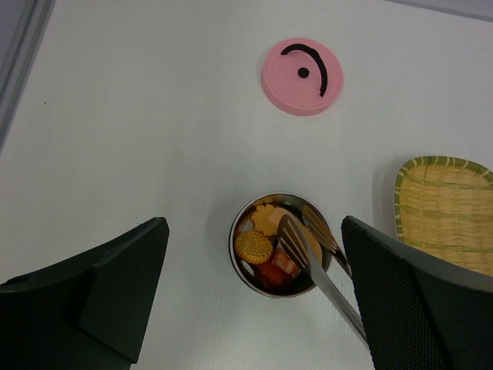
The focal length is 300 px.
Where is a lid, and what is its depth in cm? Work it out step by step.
Location: (302, 72)
Endpoints: (266, 59), (337, 95)
Apparent span = √((337 - 266)² + (95 - 59)²) = 80 px
Real span ≈ 11.9 cm
Depth = focal length × real span / apparent span = 300 × 11.9 / 80 = 44.6 cm
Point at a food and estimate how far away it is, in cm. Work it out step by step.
Location: (254, 248)
Endpoints: (238, 235), (268, 259)
Apparent span = √((268 - 238)² + (259 - 235)²) = 38 px
Real span ≈ 4.7 cm
Depth = focal length × real span / apparent span = 300 × 4.7 / 38 = 37.1 cm
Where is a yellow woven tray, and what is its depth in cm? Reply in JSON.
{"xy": [442, 193], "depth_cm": 43.0}
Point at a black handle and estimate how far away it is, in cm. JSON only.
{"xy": [296, 46], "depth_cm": 44.5}
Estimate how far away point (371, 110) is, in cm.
46.3
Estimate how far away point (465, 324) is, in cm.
6.1
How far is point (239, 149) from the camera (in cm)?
42.4
